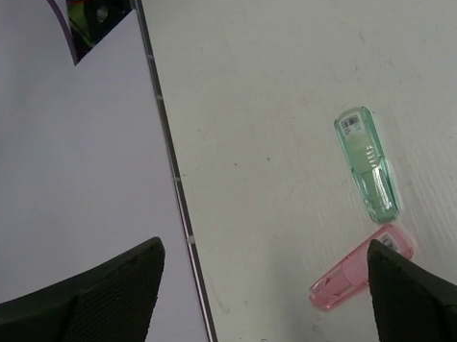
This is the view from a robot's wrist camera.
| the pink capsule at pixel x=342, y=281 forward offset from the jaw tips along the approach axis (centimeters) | 4.7 |
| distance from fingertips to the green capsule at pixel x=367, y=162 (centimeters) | 14.2 |
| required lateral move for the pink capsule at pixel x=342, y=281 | right |
